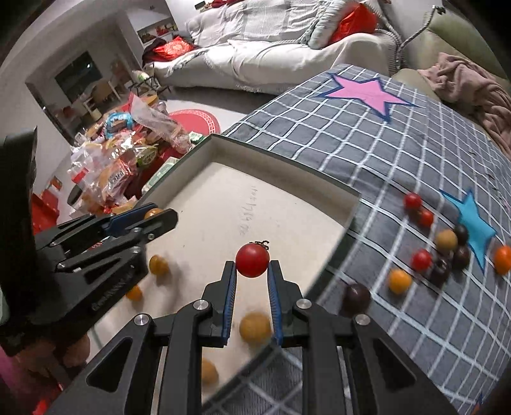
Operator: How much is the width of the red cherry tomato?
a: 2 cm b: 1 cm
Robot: a: 2 cm
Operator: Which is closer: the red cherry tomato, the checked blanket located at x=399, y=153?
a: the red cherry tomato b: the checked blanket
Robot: a: the red cherry tomato
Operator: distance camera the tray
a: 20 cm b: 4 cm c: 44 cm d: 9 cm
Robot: a: 20 cm
